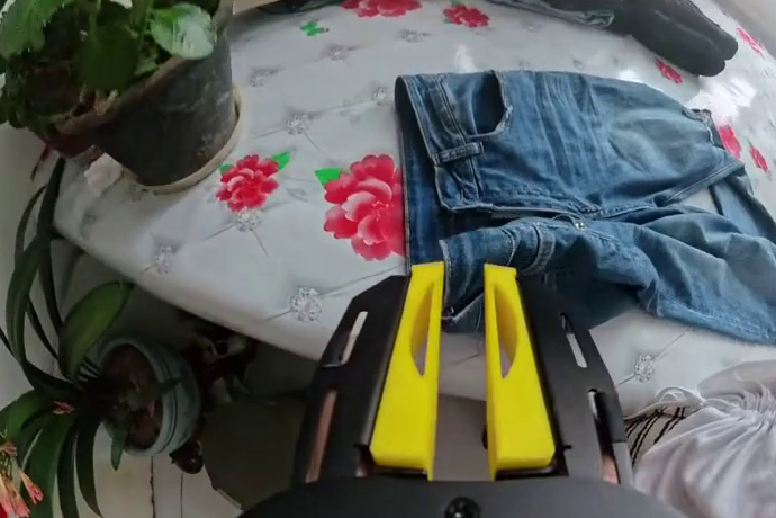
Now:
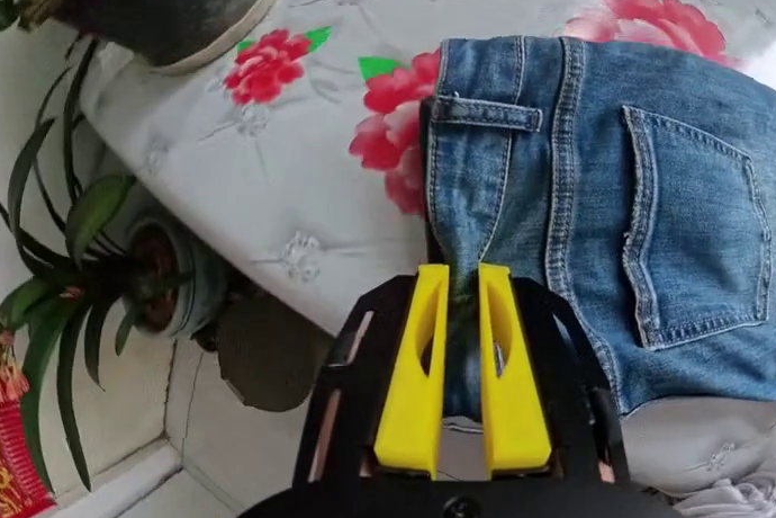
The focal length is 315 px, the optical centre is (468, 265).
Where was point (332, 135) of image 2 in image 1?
[310, 222]
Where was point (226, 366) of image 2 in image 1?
[216, 477]
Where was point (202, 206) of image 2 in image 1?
[217, 287]
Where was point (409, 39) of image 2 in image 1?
[345, 154]
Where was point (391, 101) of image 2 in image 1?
[343, 195]
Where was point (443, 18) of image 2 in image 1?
[363, 138]
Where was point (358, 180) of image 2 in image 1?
[335, 246]
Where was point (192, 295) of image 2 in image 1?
[175, 405]
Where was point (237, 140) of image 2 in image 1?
[240, 235]
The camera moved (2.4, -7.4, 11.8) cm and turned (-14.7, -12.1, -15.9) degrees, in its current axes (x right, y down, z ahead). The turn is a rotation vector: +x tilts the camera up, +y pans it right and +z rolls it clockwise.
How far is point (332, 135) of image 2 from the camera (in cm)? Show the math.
In image 1: (310, 222)
Lens distortion: too large to triangulate
Estimated depth ≈ 21.0 cm
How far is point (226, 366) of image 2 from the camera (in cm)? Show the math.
In image 1: (216, 477)
Lens distortion: too large to triangulate
Estimated depth ≈ 68.5 cm
